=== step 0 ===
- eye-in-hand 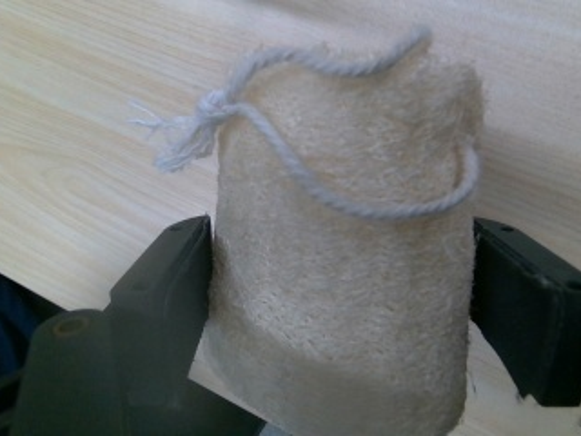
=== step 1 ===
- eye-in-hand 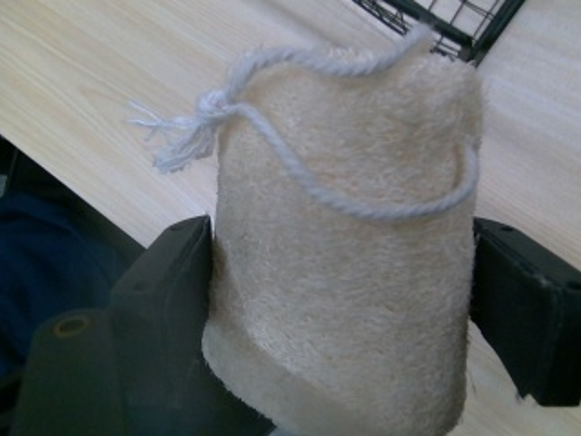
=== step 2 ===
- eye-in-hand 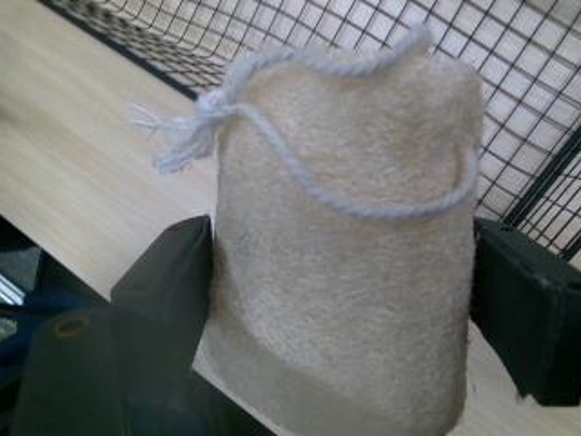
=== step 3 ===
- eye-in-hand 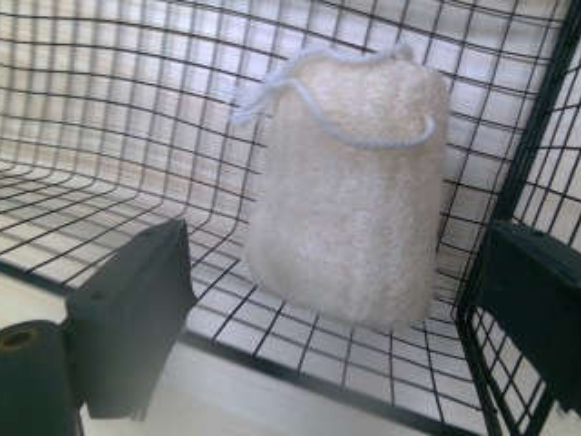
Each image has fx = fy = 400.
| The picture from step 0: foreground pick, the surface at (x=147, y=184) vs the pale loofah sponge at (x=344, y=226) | pale loofah sponge at (x=344, y=226) |
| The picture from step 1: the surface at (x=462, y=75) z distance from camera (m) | 0.069 |
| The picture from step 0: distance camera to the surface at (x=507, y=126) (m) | 0.130 |
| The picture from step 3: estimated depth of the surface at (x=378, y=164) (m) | 0.106 |
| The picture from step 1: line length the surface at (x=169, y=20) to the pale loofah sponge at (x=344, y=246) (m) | 0.233 |
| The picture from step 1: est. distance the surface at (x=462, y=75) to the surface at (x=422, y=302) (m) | 0.042 |
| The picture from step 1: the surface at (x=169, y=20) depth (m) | 0.247 |
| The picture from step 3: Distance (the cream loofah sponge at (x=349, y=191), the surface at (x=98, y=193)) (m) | 0.155 |
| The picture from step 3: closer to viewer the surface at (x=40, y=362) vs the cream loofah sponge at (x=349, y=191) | surface at (x=40, y=362) |
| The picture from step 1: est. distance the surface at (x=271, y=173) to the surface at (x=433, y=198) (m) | 0.030 |
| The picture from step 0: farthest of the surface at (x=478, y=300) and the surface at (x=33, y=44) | surface at (x=33, y=44) |
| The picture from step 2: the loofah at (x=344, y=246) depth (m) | 0.071 |
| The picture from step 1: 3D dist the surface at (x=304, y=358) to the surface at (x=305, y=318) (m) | 0.008 |
